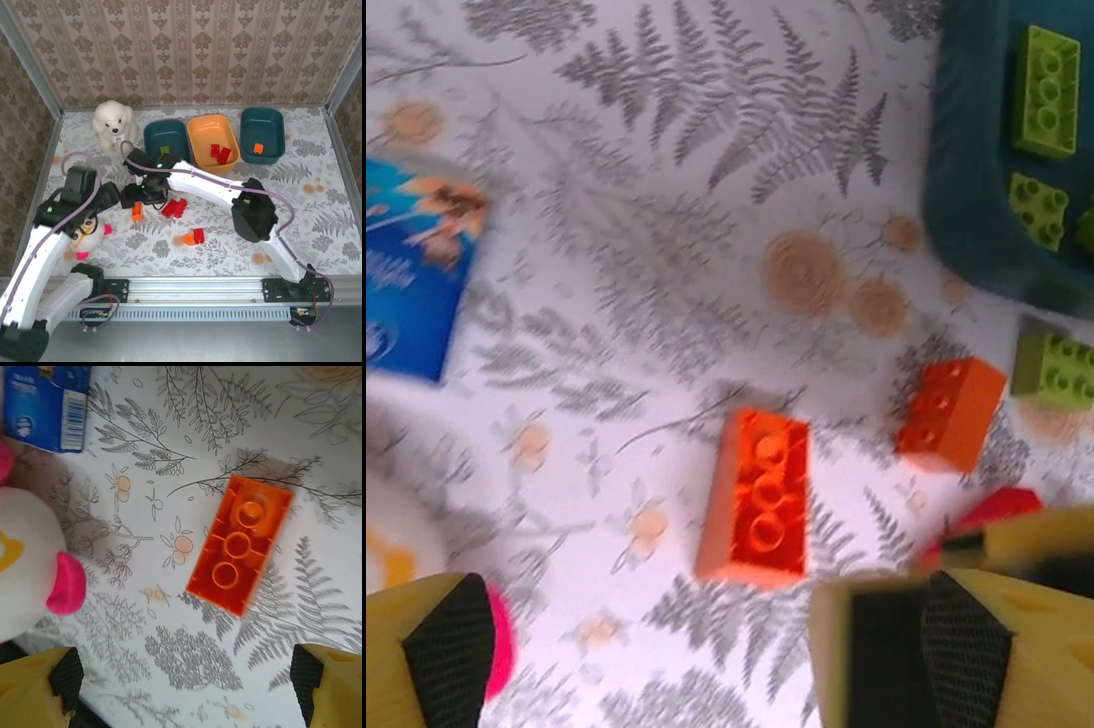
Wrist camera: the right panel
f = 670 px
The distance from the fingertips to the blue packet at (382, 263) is 18.5 centimetres.
